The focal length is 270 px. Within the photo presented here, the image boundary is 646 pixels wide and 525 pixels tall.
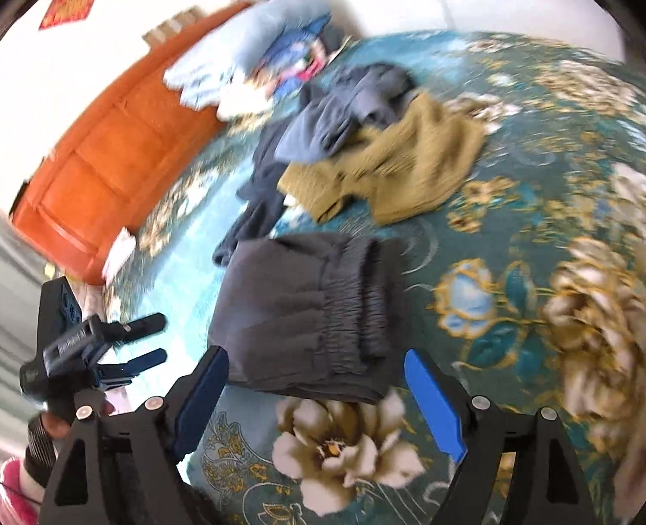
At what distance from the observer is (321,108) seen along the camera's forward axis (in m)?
0.396

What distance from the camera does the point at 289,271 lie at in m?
0.274

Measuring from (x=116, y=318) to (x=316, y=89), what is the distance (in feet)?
2.883

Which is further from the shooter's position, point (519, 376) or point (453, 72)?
point (453, 72)

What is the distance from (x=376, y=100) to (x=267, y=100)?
75.7cm

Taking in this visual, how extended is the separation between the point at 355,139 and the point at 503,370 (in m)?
0.349

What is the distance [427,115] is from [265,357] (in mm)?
353

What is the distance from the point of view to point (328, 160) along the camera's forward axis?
0.410 m

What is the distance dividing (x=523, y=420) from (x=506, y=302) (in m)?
0.192

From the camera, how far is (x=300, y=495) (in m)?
0.197

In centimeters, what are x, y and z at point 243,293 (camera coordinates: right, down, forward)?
(-8.9, 3.4, 28.6)

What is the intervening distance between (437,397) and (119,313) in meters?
0.902

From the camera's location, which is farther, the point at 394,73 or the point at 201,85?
the point at 201,85

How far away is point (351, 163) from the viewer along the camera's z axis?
0.344 metres

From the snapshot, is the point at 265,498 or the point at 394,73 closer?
the point at 265,498

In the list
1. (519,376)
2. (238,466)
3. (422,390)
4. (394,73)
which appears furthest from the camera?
(394,73)

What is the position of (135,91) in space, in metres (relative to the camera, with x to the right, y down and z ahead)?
(-0.784, -0.753, 0.737)

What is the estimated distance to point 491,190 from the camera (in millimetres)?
284

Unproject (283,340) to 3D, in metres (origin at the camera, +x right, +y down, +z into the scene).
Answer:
(-0.036, 0.071, 0.235)

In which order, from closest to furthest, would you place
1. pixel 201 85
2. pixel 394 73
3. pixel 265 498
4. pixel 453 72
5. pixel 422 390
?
1. pixel 422 390
2. pixel 265 498
3. pixel 394 73
4. pixel 453 72
5. pixel 201 85

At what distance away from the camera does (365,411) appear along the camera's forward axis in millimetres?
221

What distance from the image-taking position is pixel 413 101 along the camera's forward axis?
31.8cm

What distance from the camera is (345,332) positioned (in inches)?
8.37
